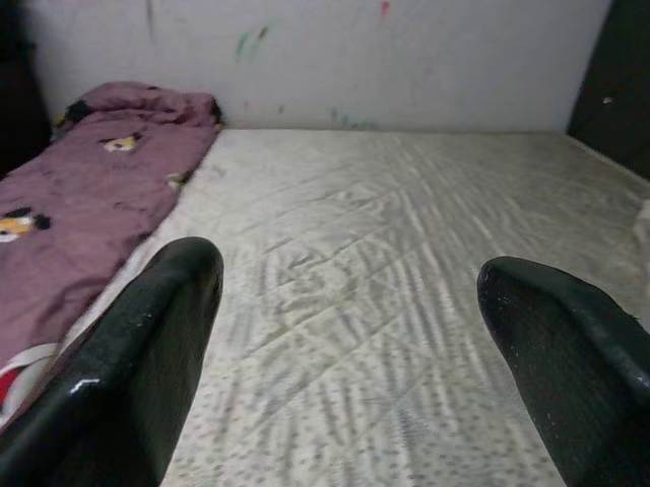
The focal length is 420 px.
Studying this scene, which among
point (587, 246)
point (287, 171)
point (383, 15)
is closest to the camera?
point (587, 246)

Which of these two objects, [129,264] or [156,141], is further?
[156,141]

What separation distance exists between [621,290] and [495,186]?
1.434 feet

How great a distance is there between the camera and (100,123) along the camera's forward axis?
4.215ft

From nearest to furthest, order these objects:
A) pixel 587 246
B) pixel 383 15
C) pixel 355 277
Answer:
pixel 355 277 → pixel 587 246 → pixel 383 15

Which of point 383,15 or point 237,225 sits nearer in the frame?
point 237,225

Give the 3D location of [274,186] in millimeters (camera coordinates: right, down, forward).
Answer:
(-130, -142, 1043)

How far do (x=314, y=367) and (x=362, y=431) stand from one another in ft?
0.363

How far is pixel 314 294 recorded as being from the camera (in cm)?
69.1

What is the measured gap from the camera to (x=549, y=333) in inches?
2.92

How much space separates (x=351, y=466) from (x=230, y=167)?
2.871 feet

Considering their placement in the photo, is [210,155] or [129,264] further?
[210,155]

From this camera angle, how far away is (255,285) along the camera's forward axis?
0.705m

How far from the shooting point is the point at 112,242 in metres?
0.765

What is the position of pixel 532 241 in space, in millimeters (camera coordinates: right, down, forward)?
(433, 0, 857)

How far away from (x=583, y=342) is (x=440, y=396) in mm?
503

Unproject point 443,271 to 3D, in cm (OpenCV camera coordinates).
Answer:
(21.5, 5.4, 75.3)

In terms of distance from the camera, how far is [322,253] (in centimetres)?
79.5

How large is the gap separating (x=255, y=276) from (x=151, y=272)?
2.156ft

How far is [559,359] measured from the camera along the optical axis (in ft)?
0.236

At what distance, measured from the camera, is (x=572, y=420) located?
6.9 cm

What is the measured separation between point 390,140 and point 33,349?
1128 millimetres

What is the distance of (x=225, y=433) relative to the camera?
0.475m
